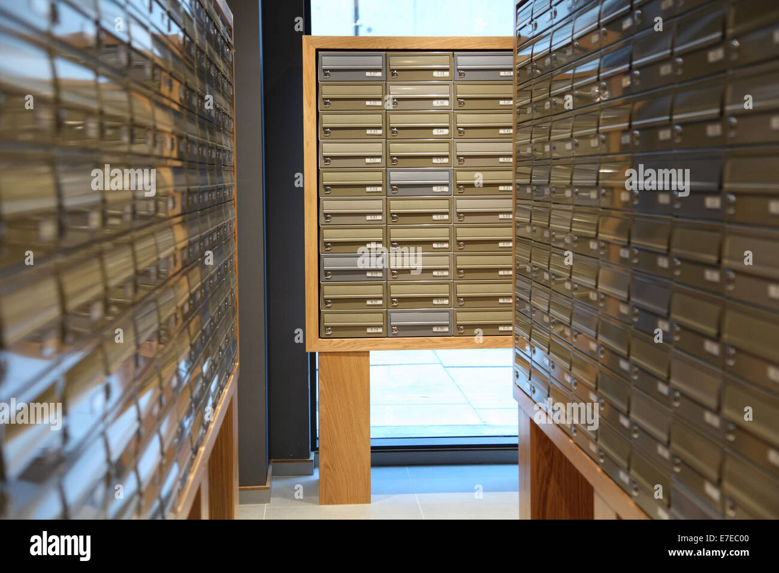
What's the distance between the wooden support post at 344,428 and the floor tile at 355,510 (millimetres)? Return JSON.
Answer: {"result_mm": 319}
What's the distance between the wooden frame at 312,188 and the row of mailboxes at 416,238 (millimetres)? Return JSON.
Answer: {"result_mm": 444}
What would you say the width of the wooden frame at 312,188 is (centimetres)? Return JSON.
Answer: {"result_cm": 95.5}
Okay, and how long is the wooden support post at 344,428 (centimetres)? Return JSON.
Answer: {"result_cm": 58.2}
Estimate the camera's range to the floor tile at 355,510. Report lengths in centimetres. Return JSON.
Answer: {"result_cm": 424.3}
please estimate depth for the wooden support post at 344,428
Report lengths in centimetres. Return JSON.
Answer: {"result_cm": 429.9}
